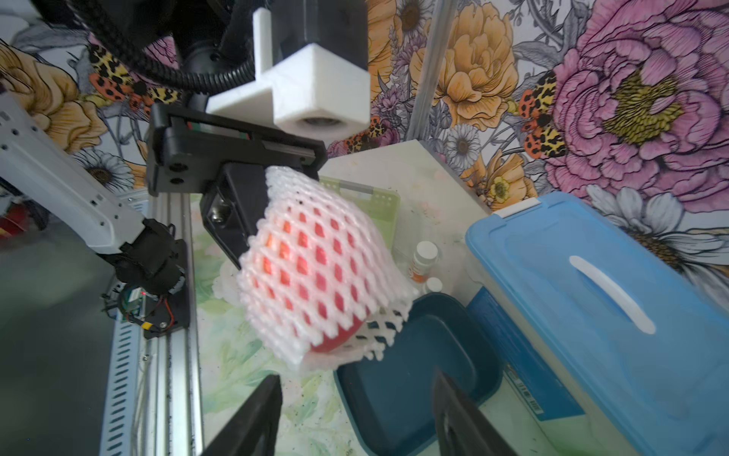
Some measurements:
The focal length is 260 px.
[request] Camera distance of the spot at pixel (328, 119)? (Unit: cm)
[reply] approximately 10.4cm
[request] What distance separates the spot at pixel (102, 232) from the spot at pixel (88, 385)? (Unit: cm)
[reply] approximately 24.0cm
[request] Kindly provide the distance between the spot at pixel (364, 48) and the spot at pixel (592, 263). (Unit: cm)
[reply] approximately 44.2cm
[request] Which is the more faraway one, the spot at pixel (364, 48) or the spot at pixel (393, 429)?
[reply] the spot at pixel (393, 429)
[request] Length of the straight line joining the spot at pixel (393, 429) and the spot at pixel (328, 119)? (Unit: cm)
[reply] approximately 42.6cm
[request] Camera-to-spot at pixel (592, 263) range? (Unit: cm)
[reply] approximately 37.0cm
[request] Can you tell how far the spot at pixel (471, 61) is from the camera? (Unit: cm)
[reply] approximately 64.4cm
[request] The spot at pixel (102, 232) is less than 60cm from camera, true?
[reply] yes
